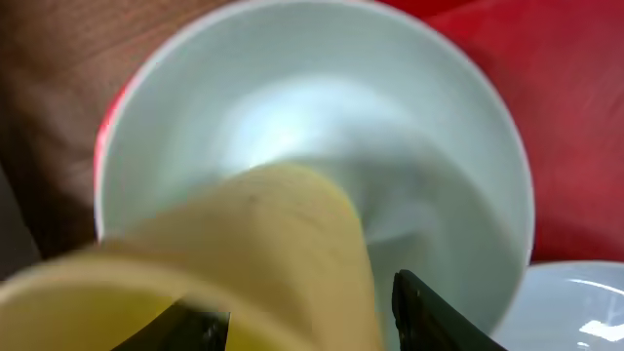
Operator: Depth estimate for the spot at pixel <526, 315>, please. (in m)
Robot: 0.132 m
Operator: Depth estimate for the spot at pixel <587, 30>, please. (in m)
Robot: 0.116 m
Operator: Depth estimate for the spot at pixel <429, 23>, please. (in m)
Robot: 0.122 m
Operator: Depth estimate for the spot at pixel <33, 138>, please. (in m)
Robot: 0.147 m
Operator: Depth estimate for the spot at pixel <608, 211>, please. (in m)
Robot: 0.124 m
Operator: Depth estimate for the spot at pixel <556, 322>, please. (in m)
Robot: 0.131 m
